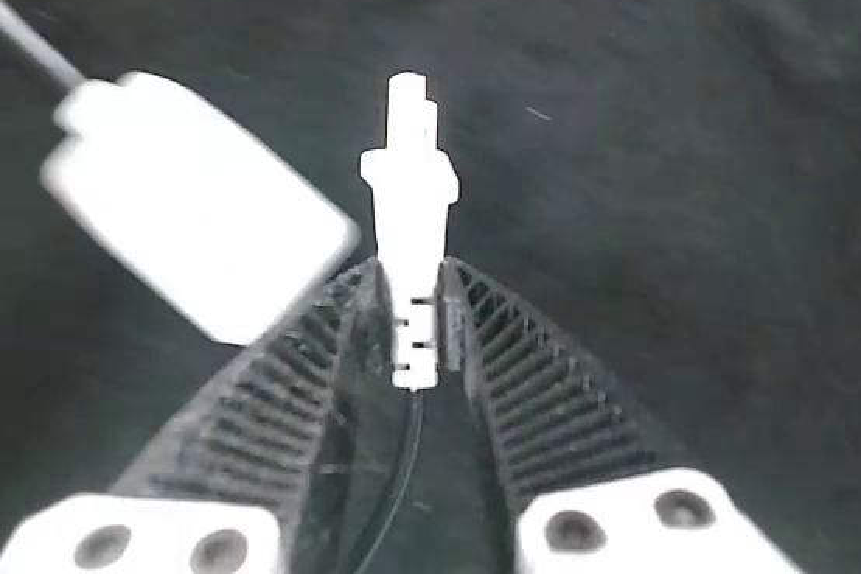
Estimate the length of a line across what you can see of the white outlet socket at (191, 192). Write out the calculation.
True size ≈ 3.3 cm
Opposite edges: (127, 268), (245, 130)
Size in pixels = √((245 − 127)² + (268 − 130)²) = 182 px
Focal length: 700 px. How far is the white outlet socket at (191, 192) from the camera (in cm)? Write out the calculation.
Distance from the camera = focal length × true size / size in pixels = 700 × 3.3 / 182 = 12.7 cm
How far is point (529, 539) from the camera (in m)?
0.07
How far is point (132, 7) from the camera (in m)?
0.15
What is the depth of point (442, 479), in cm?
15.1
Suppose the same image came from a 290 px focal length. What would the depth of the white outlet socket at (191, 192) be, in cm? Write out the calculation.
Distance from the camera = focal length × true size / size in pixels = 290 × 3.3 / 182 = 5.3 cm
